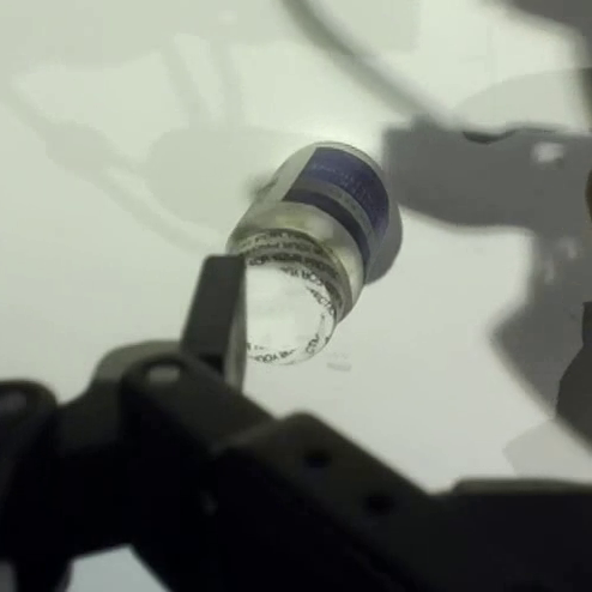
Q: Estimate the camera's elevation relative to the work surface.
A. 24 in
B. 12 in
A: B.
